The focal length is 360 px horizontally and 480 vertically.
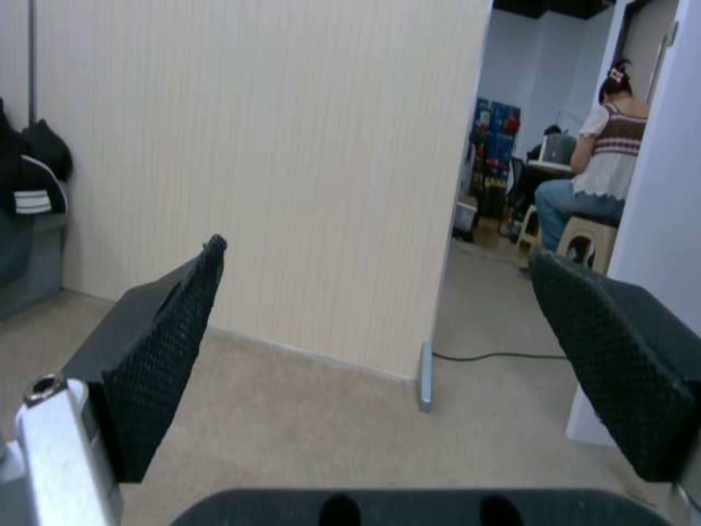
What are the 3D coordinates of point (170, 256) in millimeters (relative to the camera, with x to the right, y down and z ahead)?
(-580, -20, 1140)

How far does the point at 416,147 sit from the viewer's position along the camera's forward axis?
106.2 centimetres

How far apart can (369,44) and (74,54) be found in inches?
34.26

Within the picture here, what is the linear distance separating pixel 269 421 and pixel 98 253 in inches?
29.27

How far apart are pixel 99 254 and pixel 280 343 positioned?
2.029 ft

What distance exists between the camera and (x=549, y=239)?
2.660 m

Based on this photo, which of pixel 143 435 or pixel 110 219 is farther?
pixel 110 219

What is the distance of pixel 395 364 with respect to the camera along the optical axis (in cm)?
117.4

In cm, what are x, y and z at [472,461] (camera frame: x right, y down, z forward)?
(30.3, 37.2, 90.4)

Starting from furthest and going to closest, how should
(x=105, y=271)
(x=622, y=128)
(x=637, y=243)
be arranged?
(x=622, y=128), (x=105, y=271), (x=637, y=243)

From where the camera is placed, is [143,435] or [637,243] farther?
[637,243]

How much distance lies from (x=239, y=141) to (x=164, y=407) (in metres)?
1.077

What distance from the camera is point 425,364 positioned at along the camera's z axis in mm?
1115

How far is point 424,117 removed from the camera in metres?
1.047

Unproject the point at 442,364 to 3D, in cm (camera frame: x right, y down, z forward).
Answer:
(33.5, 27.5, 132.7)

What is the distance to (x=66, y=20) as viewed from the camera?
103.3cm

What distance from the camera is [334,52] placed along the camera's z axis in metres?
1.026

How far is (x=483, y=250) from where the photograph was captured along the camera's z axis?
374.5 centimetres

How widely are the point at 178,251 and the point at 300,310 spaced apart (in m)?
0.412

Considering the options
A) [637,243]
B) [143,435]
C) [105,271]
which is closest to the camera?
[143,435]

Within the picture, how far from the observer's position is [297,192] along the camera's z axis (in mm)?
1094

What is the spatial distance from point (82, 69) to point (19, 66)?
18.3cm
